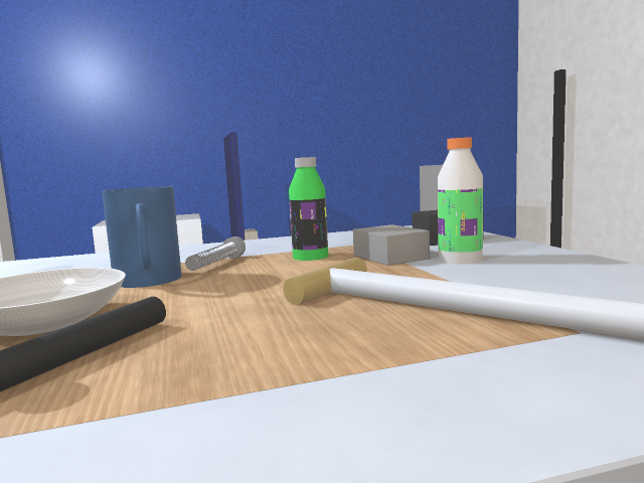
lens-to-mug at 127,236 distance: 58 centimeters
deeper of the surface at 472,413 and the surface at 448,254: the surface at 448,254
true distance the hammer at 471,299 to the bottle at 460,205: 23 centimeters
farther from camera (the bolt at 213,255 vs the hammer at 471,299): the bolt
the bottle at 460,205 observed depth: 61 centimeters
